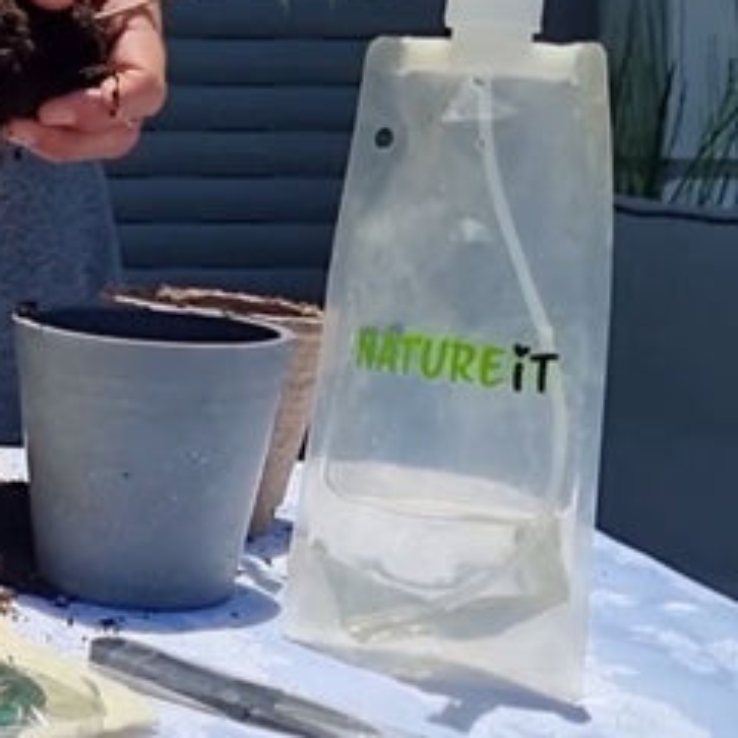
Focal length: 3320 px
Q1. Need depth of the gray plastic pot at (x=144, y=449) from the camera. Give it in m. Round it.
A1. ~1.46 metres.

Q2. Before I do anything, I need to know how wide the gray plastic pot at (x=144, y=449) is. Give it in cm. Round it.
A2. ~13 centimetres.

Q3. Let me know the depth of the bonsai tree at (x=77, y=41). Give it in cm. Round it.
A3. ~153 centimetres.

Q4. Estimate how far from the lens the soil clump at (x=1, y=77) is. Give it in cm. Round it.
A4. ~152 centimetres.

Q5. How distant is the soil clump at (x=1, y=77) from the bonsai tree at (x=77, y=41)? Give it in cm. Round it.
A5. ~4 centimetres.

